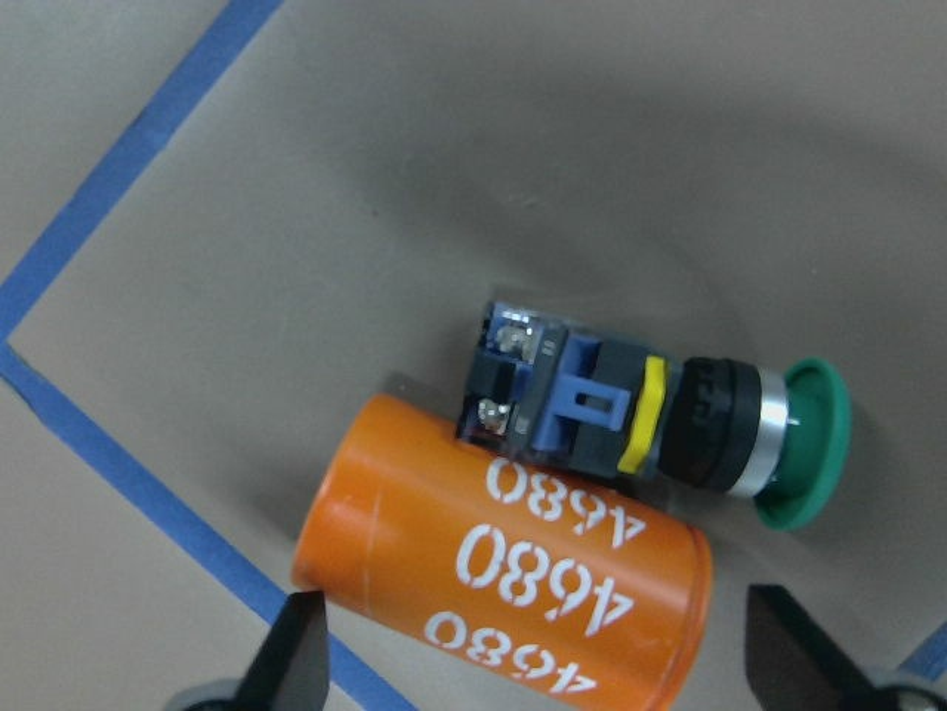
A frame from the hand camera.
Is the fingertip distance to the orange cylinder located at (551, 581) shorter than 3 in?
Yes
